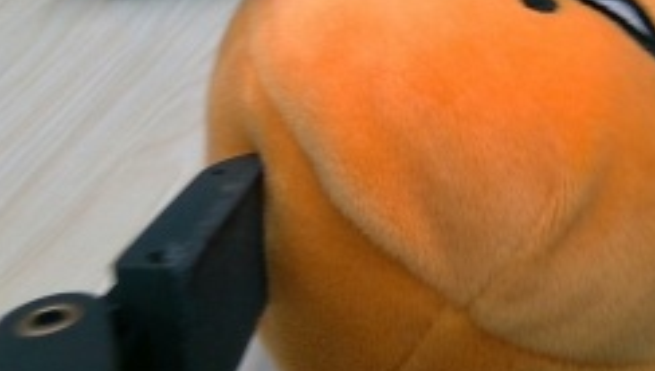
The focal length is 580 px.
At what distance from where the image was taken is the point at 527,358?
0.239 ft

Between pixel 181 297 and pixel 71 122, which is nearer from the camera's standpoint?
pixel 181 297

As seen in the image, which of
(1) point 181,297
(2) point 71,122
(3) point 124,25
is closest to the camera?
(1) point 181,297

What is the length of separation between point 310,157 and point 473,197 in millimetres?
23

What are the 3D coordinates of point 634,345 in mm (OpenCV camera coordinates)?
(41, 22, 74)

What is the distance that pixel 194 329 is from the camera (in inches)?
2.72

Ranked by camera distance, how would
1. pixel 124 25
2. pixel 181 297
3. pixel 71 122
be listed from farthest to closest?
pixel 124 25 → pixel 71 122 → pixel 181 297

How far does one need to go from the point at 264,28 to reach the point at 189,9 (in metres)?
0.233

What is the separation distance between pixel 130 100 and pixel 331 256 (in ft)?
0.679

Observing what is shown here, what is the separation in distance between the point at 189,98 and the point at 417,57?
195mm

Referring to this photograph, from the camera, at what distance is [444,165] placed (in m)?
0.074

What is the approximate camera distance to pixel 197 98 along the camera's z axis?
0.257 meters

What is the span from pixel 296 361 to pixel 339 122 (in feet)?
0.122

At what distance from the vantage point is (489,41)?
7.6 centimetres

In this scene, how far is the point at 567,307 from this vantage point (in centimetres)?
7.1

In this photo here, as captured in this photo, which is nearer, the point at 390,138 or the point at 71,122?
the point at 390,138

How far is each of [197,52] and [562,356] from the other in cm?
24.1

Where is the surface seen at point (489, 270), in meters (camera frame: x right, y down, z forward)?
(0.021, 0.011, 0.073)

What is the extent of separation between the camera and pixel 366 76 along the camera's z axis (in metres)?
0.078

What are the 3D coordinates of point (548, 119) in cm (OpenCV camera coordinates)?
(2.8, -0.8, 7.1)

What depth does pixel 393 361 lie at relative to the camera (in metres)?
0.079

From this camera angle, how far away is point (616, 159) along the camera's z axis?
72 mm
